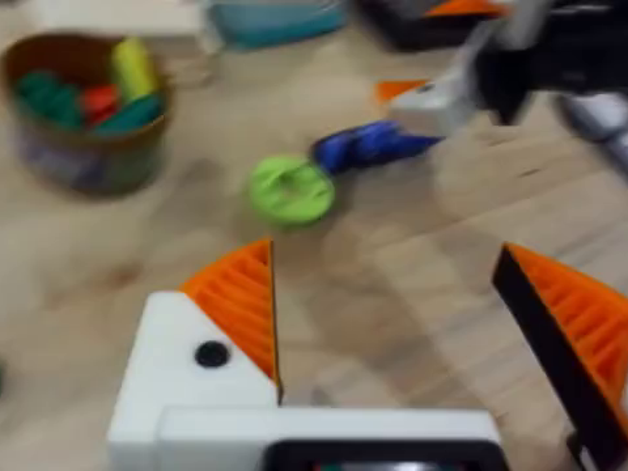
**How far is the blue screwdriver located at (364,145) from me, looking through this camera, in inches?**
Close to 22.2 in.

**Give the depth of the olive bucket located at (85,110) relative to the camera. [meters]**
Roughly 0.413 m from the viewpoint.

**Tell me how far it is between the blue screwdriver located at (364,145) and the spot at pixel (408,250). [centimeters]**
Straight line: 13.2 cm.

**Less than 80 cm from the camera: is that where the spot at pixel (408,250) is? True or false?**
True.

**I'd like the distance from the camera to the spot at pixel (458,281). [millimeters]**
Approximately 555 mm.

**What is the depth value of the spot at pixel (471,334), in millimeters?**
The spot at pixel (471,334) sits about 517 mm away.

